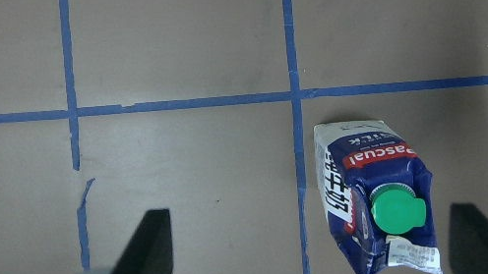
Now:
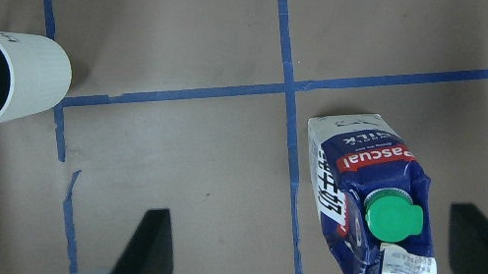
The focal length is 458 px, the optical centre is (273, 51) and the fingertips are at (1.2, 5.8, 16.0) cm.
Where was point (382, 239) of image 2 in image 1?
[387, 232]
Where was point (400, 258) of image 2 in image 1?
[405, 249]
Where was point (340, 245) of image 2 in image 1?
[348, 240]
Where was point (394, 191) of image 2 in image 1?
[397, 186]
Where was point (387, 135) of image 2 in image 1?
[390, 135]
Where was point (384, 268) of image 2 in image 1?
[390, 259]
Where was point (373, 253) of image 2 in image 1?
[379, 245]
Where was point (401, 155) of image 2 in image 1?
[404, 152]
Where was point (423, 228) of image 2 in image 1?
[426, 220]
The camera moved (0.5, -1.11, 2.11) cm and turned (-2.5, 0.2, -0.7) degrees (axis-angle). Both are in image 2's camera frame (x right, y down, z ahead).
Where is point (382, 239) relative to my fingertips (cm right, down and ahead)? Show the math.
Same point in image 1: (387, 232)
Lens distortion: small
Corrected for the turn = (387, 232) rotated by (2.5, -0.2, 0.7) degrees = (381, 210)
Disparity in y = 210 − 239 = -29 px
Pixels from centre = 210 − 51 = 159 px
Depth = (focal length × move down − pixels from centre × move ahead) / disparity = (458 × (-1.11) − 159 × 2.11) / (-29) = (-508.38 − 335.49) / (-29) = -843.87 / (-29) = 29.1 cm
Right of the camera = (x − centre x) × depth / focal length = (382 − 273) × 29.1 / 458 = 6.9 cm
Down from the camera = (y − centre y) × depth / focal length = (239 − 51) × 29.1 / 458 = 11.9 cm
From the fingertips = (right, down, depth) − fingertips = (6.9, 11.9, 29.1) − (1.2, 5.8, 16.0) = (5.7, 6.1, 13.1) cm
Would closing now pinch that exact spot? no
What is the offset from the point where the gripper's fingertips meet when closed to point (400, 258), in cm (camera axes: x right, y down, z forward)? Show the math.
Same point in image 1: (405, 249)
Lens distortion: small
Corrected for the turn = (405, 249) rotated by (2.5, -0.2, 0.7) degrees = (399, 227)
Disparity in y = 227 − 258 = -31 px
Pixels from centre = 227 − 51 = 176 px
Depth = (focal length × move down − pixels from centre × move ahead) / disparity = (458 × (-1.11) − 176 × 2.11) / (-31) = (-508.38 − 371.36) / (-31) = -879.74 / (-31) = 28.4 cm
Right of the camera = (x − centre x) × depth / focal length = (400 − 273) × 28.4 / 458 = 7.9 cm
Down from the camera = (y − centre y) × depth / focal length = (258 − 51) × 28.4 / 458 = 12.8 cm
From the fingertips = (right, down, depth) − fingertips = (7.9, 12.8, 28.4) − (1.2, 5.8, 16.0) = (6.7, 7.0, 12.4) cm
Would closing now pinch that exact spot? no
